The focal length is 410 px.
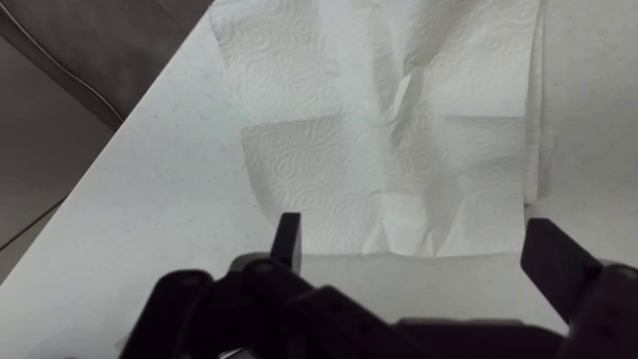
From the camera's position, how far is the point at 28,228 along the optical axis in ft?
3.520

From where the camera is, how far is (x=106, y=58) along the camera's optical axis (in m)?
1.359

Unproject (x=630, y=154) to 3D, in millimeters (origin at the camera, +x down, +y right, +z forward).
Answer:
(-18, 223, 287)

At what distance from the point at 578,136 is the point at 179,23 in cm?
120.7

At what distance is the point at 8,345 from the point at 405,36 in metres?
0.702

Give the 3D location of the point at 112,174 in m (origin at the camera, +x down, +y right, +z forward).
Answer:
(-0.005, -0.193, 0.398)

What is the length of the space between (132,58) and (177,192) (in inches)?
44.08

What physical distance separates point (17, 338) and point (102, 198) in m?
0.350

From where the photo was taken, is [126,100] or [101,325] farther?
[126,100]

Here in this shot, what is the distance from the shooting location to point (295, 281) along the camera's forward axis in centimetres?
10.9

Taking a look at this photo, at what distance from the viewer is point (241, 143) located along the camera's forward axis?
1.141 feet

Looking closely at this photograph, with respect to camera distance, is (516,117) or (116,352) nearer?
(516,117)

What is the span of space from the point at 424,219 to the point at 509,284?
106 millimetres

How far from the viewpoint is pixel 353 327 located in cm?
8.5

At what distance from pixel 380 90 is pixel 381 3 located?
5.8 centimetres

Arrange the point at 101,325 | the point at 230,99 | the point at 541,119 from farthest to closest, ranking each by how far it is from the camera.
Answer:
1. the point at 101,325
2. the point at 230,99
3. the point at 541,119

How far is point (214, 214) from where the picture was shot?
39.9cm

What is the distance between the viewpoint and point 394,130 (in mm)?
310

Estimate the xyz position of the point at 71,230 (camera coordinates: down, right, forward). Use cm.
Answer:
(5.4, -26.5, 45.6)

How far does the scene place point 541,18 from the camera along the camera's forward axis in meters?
0.254

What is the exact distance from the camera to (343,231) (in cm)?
37.0

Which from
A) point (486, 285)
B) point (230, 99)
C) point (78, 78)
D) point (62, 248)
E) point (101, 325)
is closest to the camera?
point (230, 99)

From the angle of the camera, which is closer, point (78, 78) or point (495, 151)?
point (495, 151)
